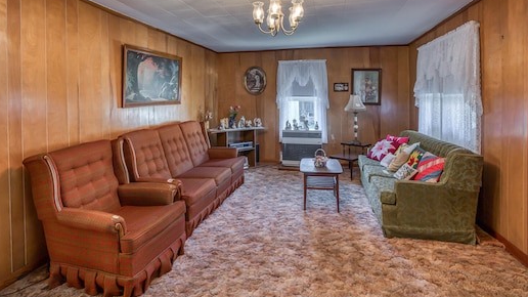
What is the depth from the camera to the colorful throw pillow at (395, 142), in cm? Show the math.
Opposite edges: (385, 138), (409, 140)
True span parallel to the image plane ~ 38.9 cm
Span in pixels = sqrt((409 - 385)**2 + (140 - 138)**2) = 24 px
Focal length ~ 320 px
Depth = focal length * true span / span in pixels = 320 * 38.9 / 24 = 518.7 cm
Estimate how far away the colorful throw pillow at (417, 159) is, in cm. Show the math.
Opposite edges: (421, 147), (410, 166)
True span parallel to the image plane ~ 27.6 cm
Span in pixels = sqrt((421 - 410)**2 + (166 - 147)**2) = 22 px
Depth = focal length * true span / span in pixels = 320 * 27.6 / 22 = 401.5 cm
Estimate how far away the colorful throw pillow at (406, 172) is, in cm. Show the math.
Opposite edges: (398, 179), (411, 166)
True span parallel to the image plane ~ 22.6 cm
Span in pixels = sqrt((411 - 398)**2 + (179 - 166)**2) = 18 px
Depth = focal length * true span / span in pixels = 320 * 22.6 / 18 = 401.8 cm
